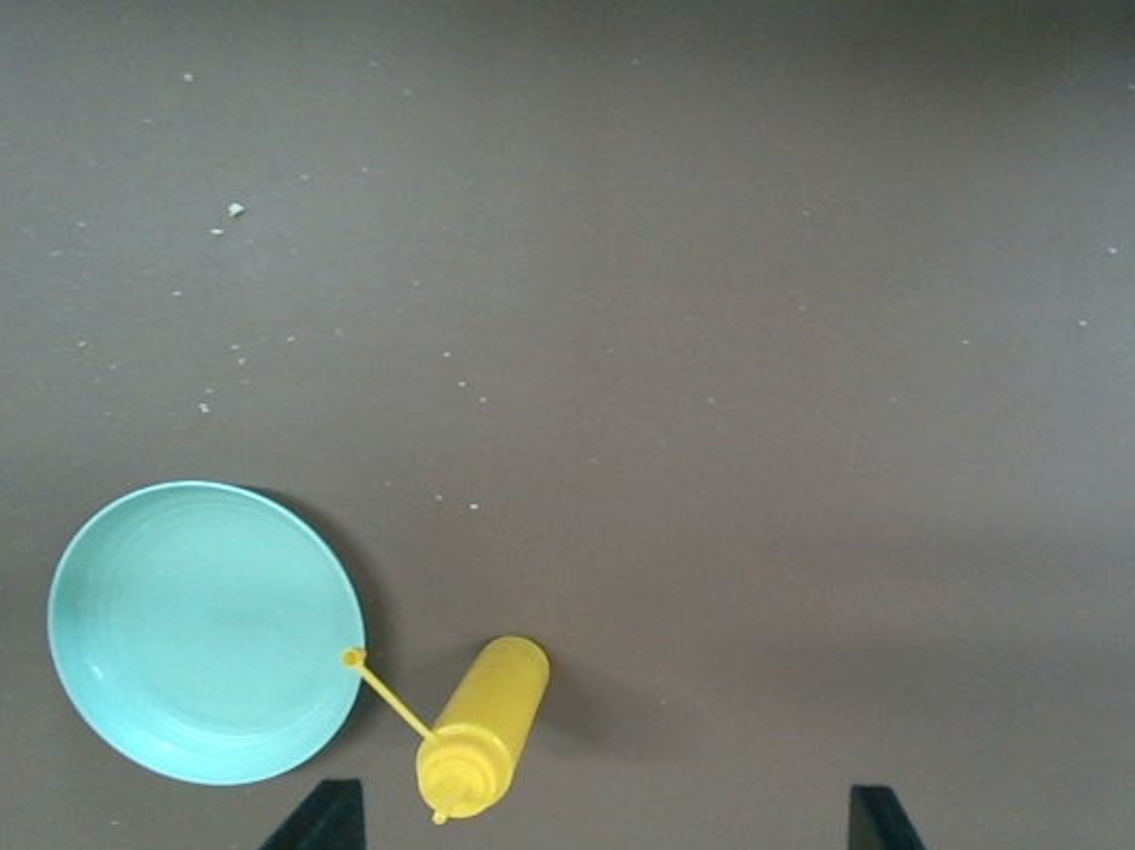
Q1. Before I do anything, I need to know how wide the mint-green plate at (204, 617) is.
A1. 19.1 cm.

Q2. Ranking the yellow squeeze bottle at (473, 745) and the mint-green plate at (204, 617) by distance from the camera, which comes out farther?
A2. The mint-green plate.

Q3. Compute the norm of the vector from the yellow squeeze bottle at (473, 745) to the mint-green plate at (204, 617).
A3. 24.4 cm.

